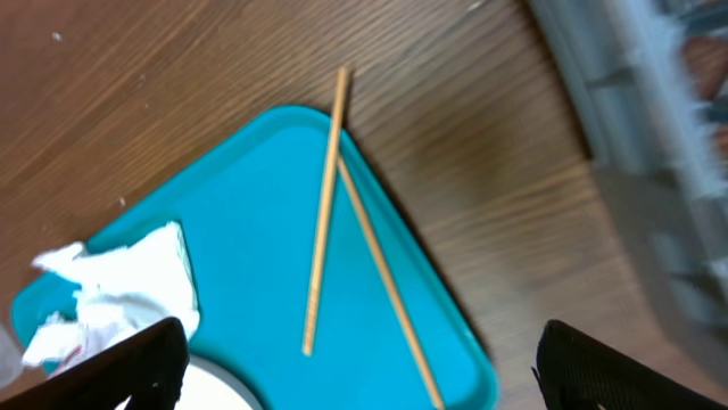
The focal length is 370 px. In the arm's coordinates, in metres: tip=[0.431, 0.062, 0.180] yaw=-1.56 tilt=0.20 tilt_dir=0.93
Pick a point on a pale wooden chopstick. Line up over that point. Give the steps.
Pale wooden chopstick: at (332, 152)
Where the gripper would land: (403, 175)
Error right in the image ≈ -0.052 m
Error up in the image ≈ 0.017 m
Image right, in the arm's axes = (cos(yaw), sin(yaw)) = (cos(-1.56), sin(-1.56)) = (0.011, -1.000)
Image up, in the arm's axes = (-sin(yaw), cos(yaw)) = (1.000, 0.011)
Move = error right · image right + error up · image up = -0.052 · (0.011, -1.000) + 0.017 · (1.000, 0.011) = (0.016, 0.052) m
Target = tip + move = (0.431, 0.062) + (0.016, 0.052) = (0.447, 0.114) m
Distance to move = √(0.016² + 0.052²) = 0.054 m
Lined up already (within 0.02 m)? 0.054 ≥ 0.02, so no
